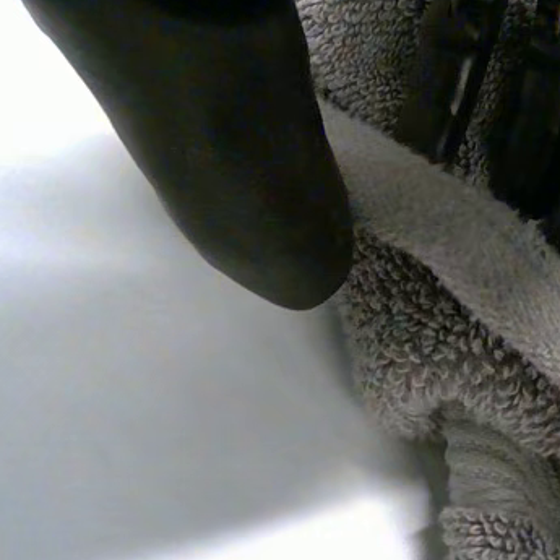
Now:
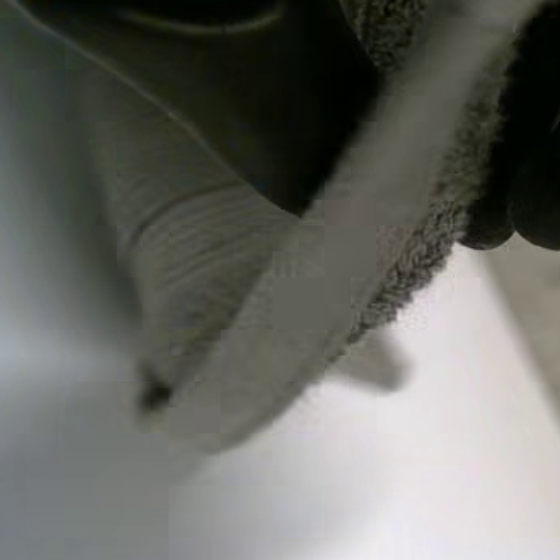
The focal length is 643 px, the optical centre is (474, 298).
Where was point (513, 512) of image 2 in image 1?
out of view
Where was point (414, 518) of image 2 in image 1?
out of view
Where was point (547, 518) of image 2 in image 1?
out of view
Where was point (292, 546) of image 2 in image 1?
out of view
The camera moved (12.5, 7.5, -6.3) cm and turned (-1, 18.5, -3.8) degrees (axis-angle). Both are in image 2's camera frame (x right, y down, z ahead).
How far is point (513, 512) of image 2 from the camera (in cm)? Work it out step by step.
Same point in image 1: out of view, so can't triangulate
Depth ≈ 48.3 cm
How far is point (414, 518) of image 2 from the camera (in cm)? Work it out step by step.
Same point in image 1: out of view, so can't triangulate
Depth ≈ 38.1 cm
